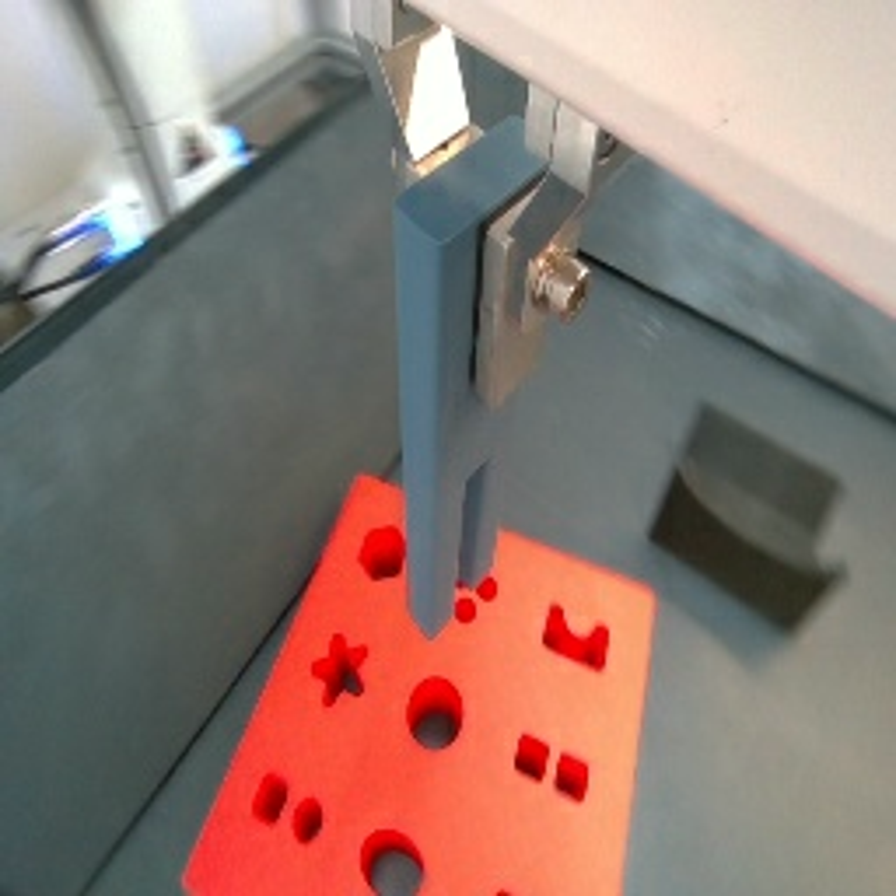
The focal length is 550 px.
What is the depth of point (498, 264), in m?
0.116
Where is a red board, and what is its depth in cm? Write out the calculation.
Location: (537, 680)
Edge pixels: (271, 682), (627, 820)
Apparent span = √((627 − 271)² + (820 − 682)²) = 382 px
Real span ≈ 22.7 cm
Depth = focal length × real span ÷ apparent span = 550 × 22.7 ÷ 382 = 32.7 cm
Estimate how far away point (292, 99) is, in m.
0.960
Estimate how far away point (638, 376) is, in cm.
55.0
